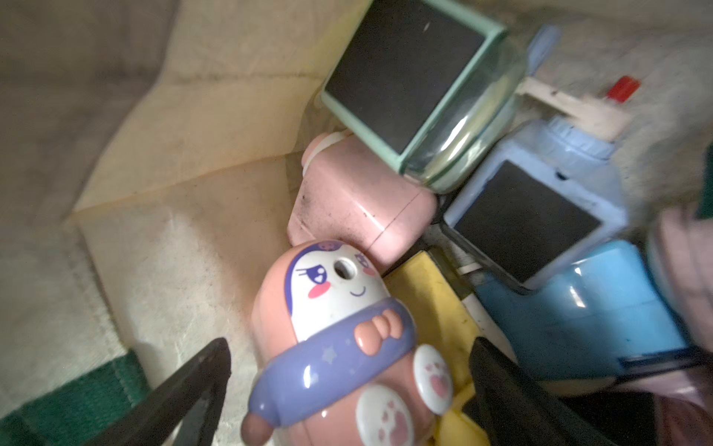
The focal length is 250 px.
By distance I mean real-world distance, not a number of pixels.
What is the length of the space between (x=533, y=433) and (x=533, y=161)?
0.09 metres

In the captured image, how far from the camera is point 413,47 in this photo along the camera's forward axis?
82 mm

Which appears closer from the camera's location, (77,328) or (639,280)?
(77,328)

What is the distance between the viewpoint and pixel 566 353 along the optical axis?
13.6 centimetres

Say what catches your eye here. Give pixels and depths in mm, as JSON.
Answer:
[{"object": "pink cartoon sharpener", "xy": [339, 328], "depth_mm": 82}]

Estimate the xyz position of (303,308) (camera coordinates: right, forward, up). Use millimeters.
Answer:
(-17, 88, -30)

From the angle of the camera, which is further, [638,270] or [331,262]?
[638,270]

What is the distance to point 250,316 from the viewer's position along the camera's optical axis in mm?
123

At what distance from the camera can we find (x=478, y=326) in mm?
140

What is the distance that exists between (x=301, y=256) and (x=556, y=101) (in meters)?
0.14

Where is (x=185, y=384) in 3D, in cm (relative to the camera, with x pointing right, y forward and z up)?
(-4.7, 7.1, -4.5)

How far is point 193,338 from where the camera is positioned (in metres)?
0.11

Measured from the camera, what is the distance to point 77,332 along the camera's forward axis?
0.270 feet

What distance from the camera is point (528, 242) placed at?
0.12 m

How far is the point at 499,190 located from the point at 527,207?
1.3cm

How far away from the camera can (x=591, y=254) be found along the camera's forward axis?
0.428ft

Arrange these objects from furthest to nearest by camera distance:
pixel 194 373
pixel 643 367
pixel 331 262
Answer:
1. pixel 643 367
2. pixel 331 262
3. pixel 194 373

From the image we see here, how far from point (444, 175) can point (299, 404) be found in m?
0.09
